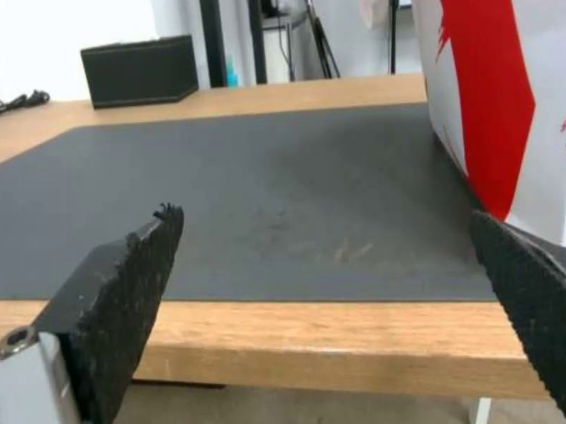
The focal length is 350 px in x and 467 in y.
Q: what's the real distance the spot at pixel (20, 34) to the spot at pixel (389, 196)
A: About 39.9 inches
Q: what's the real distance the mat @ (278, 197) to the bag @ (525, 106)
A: About 8.3 inches
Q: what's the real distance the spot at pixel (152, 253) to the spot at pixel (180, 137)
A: About 17.8 inches
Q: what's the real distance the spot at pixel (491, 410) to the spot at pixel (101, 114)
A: About 47.2 inches
